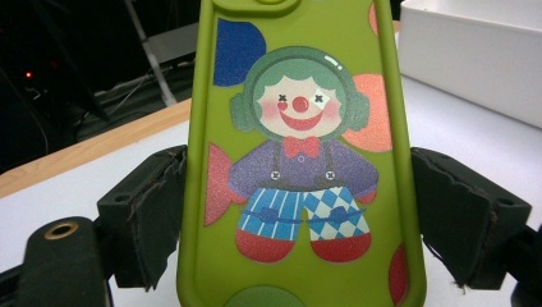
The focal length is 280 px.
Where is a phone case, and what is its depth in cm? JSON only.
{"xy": [299, 233], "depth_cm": 8.1}
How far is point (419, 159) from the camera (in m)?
0.081
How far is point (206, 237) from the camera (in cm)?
8.0
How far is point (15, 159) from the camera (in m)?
1.169
